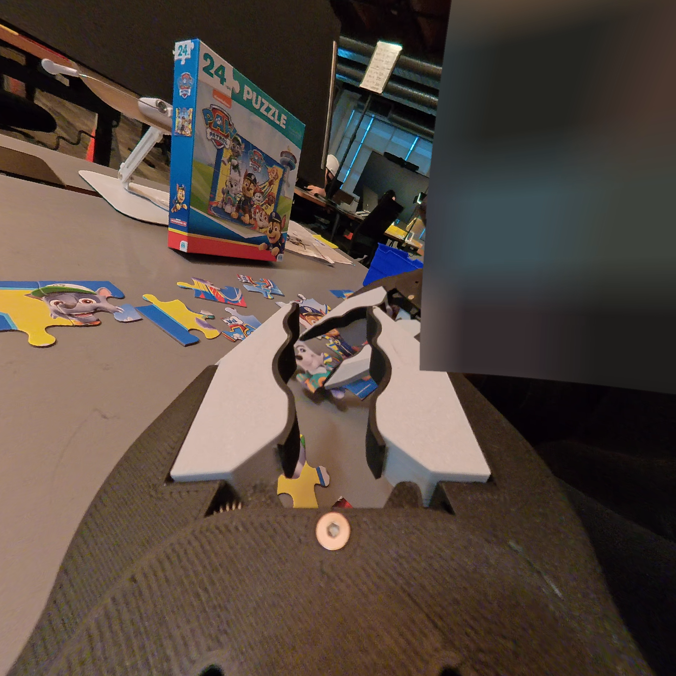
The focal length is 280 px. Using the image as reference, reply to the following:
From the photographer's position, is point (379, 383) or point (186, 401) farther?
point (379, 383)

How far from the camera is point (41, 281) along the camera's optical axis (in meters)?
0.215

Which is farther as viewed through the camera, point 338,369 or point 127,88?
point 127,88

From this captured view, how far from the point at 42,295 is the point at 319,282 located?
394 mm

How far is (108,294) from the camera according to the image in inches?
9.38

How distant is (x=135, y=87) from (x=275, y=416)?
42.8 cm

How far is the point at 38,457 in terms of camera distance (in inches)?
5.11

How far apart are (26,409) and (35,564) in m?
0.076

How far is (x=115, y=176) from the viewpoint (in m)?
0.490

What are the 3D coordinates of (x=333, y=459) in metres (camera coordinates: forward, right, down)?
(0.210, -0.003, 0.090)

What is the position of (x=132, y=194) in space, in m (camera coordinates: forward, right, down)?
(0.449, -0.325, -0.227)

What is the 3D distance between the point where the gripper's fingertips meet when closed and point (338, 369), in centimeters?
9.7

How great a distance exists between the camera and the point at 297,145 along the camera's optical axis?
1.435 feet

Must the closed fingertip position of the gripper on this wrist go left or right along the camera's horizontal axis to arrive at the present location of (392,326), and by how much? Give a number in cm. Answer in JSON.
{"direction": "right", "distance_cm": 2.2}

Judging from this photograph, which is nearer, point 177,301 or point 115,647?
point 115,647

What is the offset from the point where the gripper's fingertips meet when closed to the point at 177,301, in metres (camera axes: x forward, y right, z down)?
(0.123, -0.156, -0.021)

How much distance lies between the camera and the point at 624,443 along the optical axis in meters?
0.238

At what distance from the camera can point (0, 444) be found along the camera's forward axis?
5.02 inches

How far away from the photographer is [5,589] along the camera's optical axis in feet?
0.317

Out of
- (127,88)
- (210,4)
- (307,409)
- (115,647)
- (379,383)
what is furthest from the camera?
(210,4)

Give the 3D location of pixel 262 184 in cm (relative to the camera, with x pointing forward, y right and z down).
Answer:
(41.0, -10.9, -22.2)

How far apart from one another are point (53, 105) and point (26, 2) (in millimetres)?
3728

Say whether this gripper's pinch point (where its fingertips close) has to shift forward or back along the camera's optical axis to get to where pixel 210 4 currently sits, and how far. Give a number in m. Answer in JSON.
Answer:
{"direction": "forward", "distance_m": 0.197}

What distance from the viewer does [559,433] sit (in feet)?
1.051

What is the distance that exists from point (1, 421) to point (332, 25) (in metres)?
0.731

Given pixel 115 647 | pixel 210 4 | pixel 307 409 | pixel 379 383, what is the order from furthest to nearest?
pixel 210 4 > pixel 307 409 > pixel 379 383 > pixel 115 647

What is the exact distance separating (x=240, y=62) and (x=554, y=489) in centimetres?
56.5
